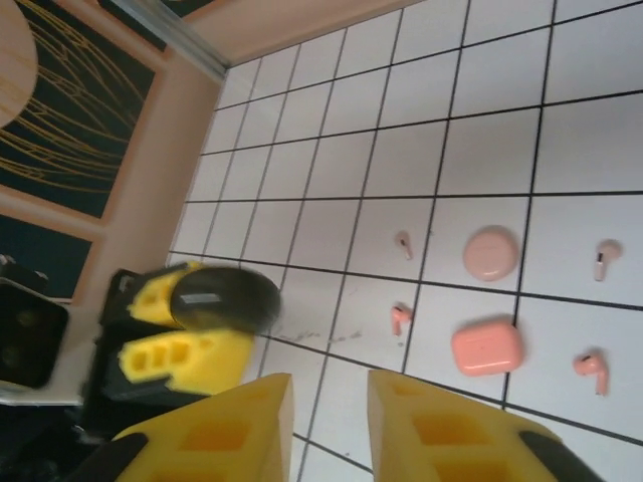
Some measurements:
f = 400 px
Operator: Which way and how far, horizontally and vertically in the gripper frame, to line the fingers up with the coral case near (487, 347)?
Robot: right: 146 millimeters, then down: 168 millimeters
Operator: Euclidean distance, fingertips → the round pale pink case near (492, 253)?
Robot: 326 millimeters
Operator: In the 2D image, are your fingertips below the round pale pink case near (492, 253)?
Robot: yes
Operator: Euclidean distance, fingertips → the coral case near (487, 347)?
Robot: 304 millimeters
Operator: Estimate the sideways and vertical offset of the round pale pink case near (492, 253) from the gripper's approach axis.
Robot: right: 160 millimeters, then down: 102 millimeters
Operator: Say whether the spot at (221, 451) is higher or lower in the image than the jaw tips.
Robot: lower
